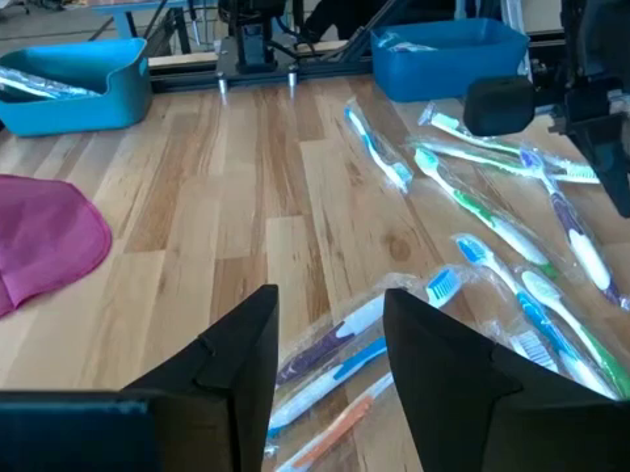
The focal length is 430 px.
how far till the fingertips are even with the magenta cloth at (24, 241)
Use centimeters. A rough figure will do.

The magenta cloth at (24, 241): 26 centimeters.

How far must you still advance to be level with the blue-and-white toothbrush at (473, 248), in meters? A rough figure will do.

About 0.21 meters.

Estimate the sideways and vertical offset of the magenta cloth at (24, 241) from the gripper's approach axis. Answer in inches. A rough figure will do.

To line the gripper up with the magenta cloth at (24, 241) in its own frame, it should move 10 inches left and 3 inches down.

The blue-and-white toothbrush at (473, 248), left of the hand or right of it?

I'm going with right.

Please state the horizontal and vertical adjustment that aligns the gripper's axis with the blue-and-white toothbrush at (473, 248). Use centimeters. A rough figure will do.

It's 13 centimeters right and 6 centimeters down in the gripper's frame.

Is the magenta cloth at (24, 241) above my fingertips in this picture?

Yes.

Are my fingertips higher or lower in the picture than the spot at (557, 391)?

In the picture, the fingertips appear higher than the spot at (557, 391).

